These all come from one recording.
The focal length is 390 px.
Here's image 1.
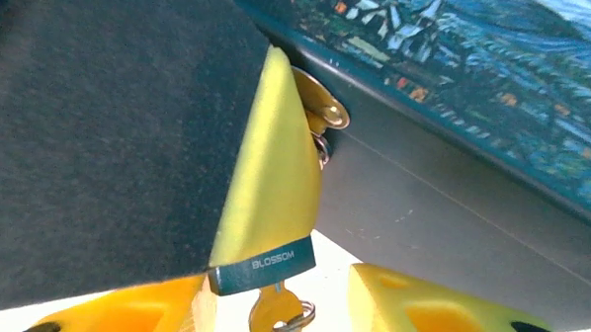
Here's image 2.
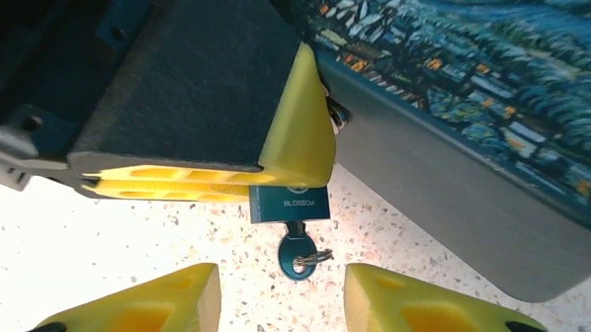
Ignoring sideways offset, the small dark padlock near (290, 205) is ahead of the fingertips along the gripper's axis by 2.3 cm.
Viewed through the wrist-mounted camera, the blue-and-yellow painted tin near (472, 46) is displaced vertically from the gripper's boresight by 5.1 cm up.
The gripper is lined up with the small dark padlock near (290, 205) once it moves 0.3 cm to the right and 0.6 cm up.
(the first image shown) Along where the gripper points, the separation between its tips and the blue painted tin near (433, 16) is 1.8 cm.
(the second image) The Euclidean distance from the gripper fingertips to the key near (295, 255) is 2.0 cm.
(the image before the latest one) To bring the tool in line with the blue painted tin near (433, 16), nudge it right.
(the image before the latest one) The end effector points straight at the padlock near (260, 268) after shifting 0.5 cm to the left and 1.4 cm up.
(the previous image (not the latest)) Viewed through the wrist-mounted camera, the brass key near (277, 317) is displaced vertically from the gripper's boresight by 0.4 cm down.
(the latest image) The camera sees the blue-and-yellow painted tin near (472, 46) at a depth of 9.2 cm.
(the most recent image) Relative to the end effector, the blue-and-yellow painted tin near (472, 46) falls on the right.
